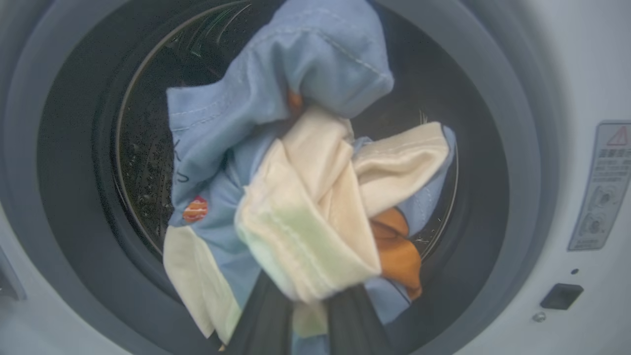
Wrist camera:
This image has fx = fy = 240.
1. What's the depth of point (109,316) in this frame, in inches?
6.4in
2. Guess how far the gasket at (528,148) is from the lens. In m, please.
0.108m
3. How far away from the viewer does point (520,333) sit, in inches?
6.6in
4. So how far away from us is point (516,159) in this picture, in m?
0.111m
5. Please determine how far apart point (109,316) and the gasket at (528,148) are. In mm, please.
277mm
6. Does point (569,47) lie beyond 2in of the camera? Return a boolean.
true
